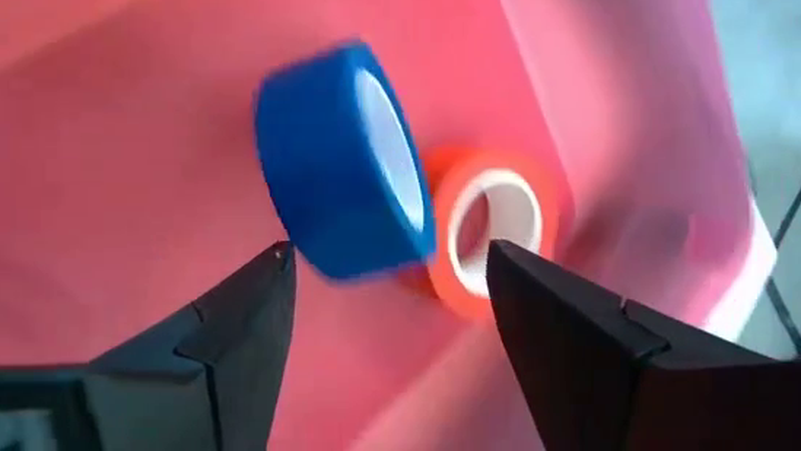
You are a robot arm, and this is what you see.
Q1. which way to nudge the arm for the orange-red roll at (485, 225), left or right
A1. Right for the orange-red roll at (485, 225).

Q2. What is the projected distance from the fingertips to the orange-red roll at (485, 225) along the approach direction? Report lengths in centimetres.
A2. Approximately 7.8 cm.

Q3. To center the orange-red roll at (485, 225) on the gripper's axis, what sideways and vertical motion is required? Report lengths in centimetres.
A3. It's 4.0 cm to the right and 2.6 cm down.

